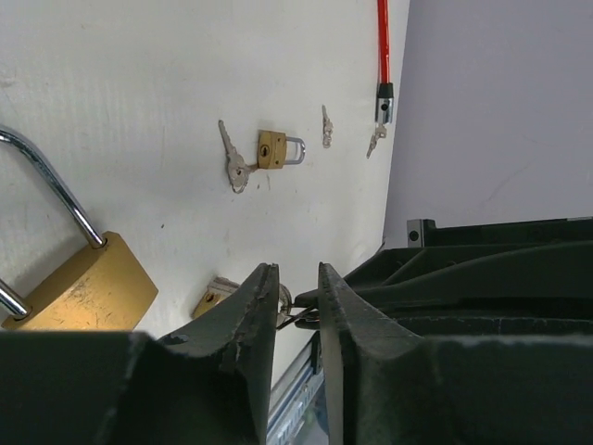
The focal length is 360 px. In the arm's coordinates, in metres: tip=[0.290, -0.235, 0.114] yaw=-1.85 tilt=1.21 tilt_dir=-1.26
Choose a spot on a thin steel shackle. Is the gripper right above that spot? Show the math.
Thin steel shackle: pixel (13, 138)
Going straight down, the gripper lands at: (126, 234)
Error right in the image ≈ -0.045 m
Error up in the image ≈ 0.054 m
Image right, in the arm's axes = (cos(yaw), sin(yaw)) = (cos(-1.85), sin(-1.85)) = (-0.276, -0.961)
Image up, in the arm's axes = (-sin(yaw), cos(yaw)) = (0.961, -0.276)
Move = error right · image right + error up · image up = -0.045 · (-0.276, -0.961) + 0.054 · (0.961, -0.276) = (0.064, 0.028) m
Target = tip + move = (0.290, -0.235) + (0.064, 0.028) = (0.354, -0.207) m
Length of the move = √(0.064² + 0.028²) = 0.070 m
Lined up (within 0.02 m)? 0.070 ≥ 0.02, so no
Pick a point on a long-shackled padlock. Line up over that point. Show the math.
Long-shackled padlock: pixel (102, 289)
Going straight down, the gripper lands at: (126, 234)
Error right in the image ≈ -0.029 m
Error up in the image ≈ -0.015 m
Image right, in the arm's axes = (cos(yaw), sin(yaw)) = (cos(-1.85), sin(-1.85)) = (-0.276, -0.961)
Image up, in the arm's axes = (-sin(yaw), cos(yaw)) = (0.961, -0.276)
Move = error right · image right + error up · image up = -0.029 · (-0.276, -0.961) + (-0.015) · (0.961, -0.276) = (-0.006, 0.032) m
Target = tip + move = (0.290, -0.235) + (-0.006, 0.032) = (0.284, -0.203) m
Length of the move = √((-0.006)² + 0.032²) = 0.033 m
Already lined up (within 0.02 m)? 0.033 ≥ 0.02, so no
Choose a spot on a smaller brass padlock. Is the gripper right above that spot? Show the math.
Smaller brass padlock: pixel (272, 144)
Going straight down, the gripper lands at: (126, 234)
Error right in the image ≈ 0.132 m
Error up in the image ≈ 0.035 m
Image right, in the arm's axes = (cos(yaw), sin(yaw)) = (cos(-1.85), sin(-1.85)) = (-0.276, -0.961)
Image up, in the arm's axes = (-sin(yaw), cos(yaw)) = (0.961, -0.276)
Move = error right · image right + error up · image up = 0.132 · (-0.276, -0.961) + 0.035 · (0.961, -0.276) = (-0.003, -0.137) m
Target = tip + move = (0.290, -0.235) + (-0.003, -0.137) = (0.287, -0.372) m
Length of the move = √((-0.003)² + (-0.137)²) = 0.137 m
Lined up (within 0.02 m)? 0.137 ≥ 0.02, so no
